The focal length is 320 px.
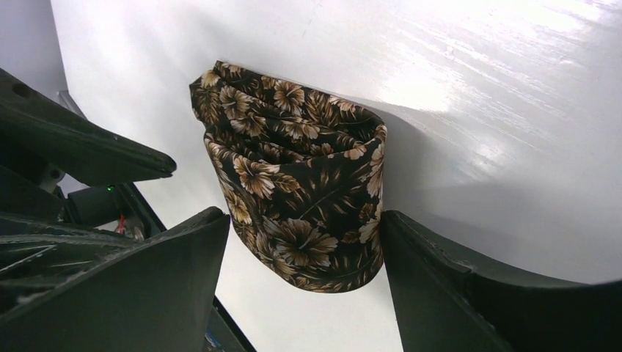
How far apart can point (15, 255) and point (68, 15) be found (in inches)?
18.20

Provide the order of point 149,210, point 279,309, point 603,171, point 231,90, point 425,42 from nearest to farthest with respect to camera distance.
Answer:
point 603,171, point 425,42, point 231,90, point 279,309, point 149,210

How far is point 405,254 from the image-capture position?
0.11 m

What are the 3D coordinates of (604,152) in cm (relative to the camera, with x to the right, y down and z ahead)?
(9.1, -0.7, 9.6)

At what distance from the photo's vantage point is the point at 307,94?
6.62 inches

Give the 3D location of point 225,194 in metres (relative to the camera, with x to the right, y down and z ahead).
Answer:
(-0.039, 0.009, 0.149)

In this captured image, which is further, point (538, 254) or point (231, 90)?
point (231, 90)

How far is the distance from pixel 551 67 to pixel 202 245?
13.0 cm

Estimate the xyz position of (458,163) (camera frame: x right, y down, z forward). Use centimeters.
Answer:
(6.1, -0.4, 12.8)

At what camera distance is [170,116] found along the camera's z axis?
1.018 feet

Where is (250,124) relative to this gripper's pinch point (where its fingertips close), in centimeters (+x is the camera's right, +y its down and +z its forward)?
(-3.1, -4.8, 3.6)

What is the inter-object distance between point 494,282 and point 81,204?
1.778ft

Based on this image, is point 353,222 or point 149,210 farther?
point 149,210

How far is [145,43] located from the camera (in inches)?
11.91

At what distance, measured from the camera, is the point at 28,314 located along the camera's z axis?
4.6 centimetres

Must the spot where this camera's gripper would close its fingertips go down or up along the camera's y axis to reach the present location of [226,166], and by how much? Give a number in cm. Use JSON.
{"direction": "up", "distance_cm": 2.2}

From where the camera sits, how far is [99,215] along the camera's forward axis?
0.47 m

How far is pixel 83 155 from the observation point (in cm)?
17.7

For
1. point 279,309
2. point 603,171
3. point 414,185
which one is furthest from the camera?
point 279,309

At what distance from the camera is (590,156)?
99mm

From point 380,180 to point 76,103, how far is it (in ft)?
2.21

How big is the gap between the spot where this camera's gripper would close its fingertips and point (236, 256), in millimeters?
171

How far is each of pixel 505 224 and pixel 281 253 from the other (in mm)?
91

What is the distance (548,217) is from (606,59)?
0.174ft

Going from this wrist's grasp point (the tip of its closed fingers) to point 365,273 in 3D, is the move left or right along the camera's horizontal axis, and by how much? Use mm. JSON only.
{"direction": "right", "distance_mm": 28}

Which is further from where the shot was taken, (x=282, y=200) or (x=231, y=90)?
(x=231, y=90)

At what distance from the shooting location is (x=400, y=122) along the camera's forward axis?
14.1 cm
